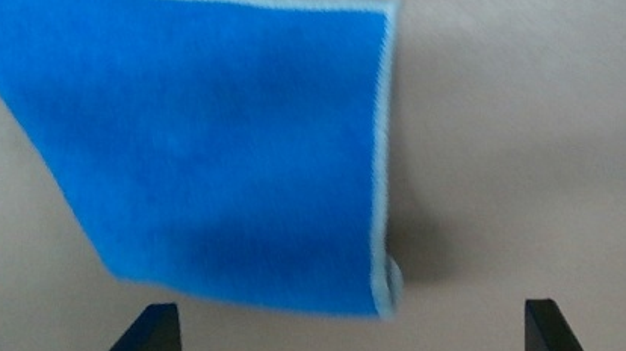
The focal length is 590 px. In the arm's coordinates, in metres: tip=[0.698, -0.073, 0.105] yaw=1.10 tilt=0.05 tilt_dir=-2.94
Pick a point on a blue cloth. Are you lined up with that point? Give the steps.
Blue cloth: at (206, 127)
Spot straight below the gripper: (373, 218)
Error right in the image ≈ -0.073 m
Error up in the image ≈ 0.039 m
Image right, in the arm's axes = (cos(yaw), sin(yaw)) = (cos(1.10), sin(1.10)) = (0.454, 0.891)
Image up, in the arm's axes = (-sin(yaw), cos(yaw)) = (-0.891, 0.454)
Move = error right * image right + error up * image up = -0.073 * (0.454, 0.891) + 0.039 * (-0.891, 0.454) = (-0.068, -0.047) m
Goal = tip + move = (0.698, -0.073) + (-0.068, -0.047) = (0.630, -0.120) m
Length of the move = sqrt((-0.068)^2 + (-0.047)^2) = 0.083 m
Lined up (within 0.02 m)? 0.083 >= 0.02, so no
